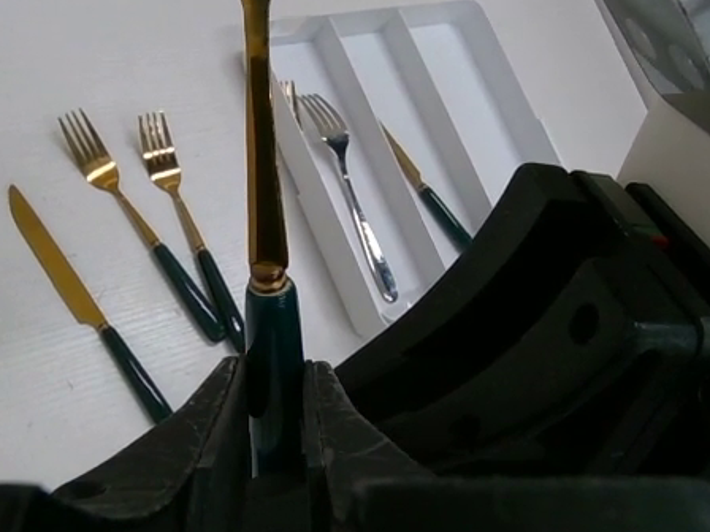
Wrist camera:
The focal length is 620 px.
Prompt: A curtain drawn sideways across the camera's view hides the gold utensil at x=75, y=295 sooner than the green handle at x=202, y=311. Was it drawn from the left or right?
Response: left

Prompt: After rotating the image 180 degrees, would the green handle at x=202, y=311 be shown lower than the silver fork at x=332, y=129?
Response: no

Prompt: Moving the gold fork at x=92, y=157 away from the photo's centre by pushing: which side is the pusher on, left or right?
Response: right

Prompt: To get the green handle at x=202, y=311 out of the picture by the shortest sideways route, do I slide it right or left?
Response: left

Prompt: If the picture were mirrored top-to-bottom, would the gold utensil at x=75, y=295 then sit nearer the top edge than the gold fork at x=92, y=157?
Response: yes

Prompt: If someone pokes the left side of the gold utensil at x=75, y=295 from the camera's perspective, does it slide farther or closer with respect to the silver fork at x=332, y=129?
Response: closer

